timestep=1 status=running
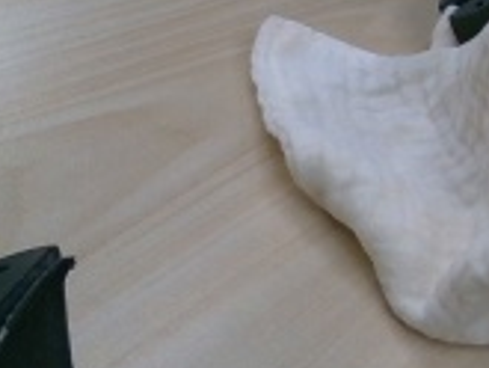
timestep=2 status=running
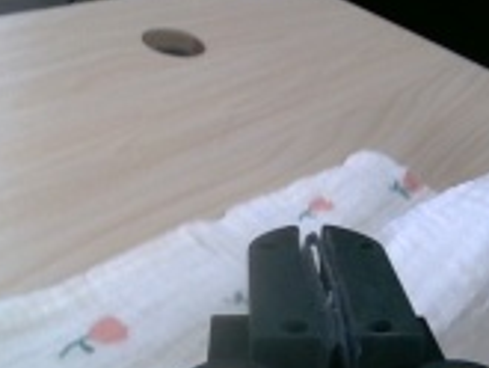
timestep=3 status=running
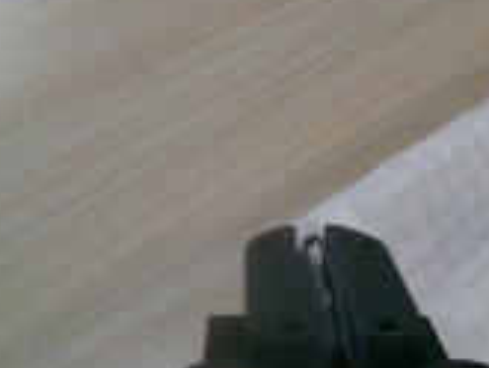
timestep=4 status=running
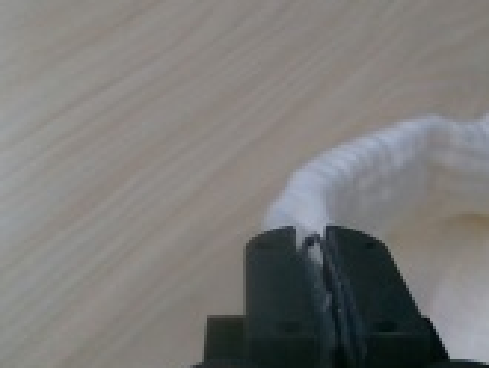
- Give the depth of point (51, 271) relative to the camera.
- around 9.0 inches
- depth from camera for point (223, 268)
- around 9.1 inches
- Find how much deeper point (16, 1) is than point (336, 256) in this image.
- around 10.9 inches
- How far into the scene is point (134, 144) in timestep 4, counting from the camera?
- around 11.1 inches
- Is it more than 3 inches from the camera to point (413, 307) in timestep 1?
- yep
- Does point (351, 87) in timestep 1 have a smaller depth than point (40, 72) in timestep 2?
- yep
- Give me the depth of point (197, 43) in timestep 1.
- around 9.3 inches
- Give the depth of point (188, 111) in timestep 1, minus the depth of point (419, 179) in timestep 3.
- 2.6 inches
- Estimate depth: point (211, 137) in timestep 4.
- around 11.3 inches
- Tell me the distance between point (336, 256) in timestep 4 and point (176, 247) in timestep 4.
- around 6.0 inches
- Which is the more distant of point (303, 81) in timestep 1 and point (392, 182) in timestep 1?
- point (303, 81) in timestep 1
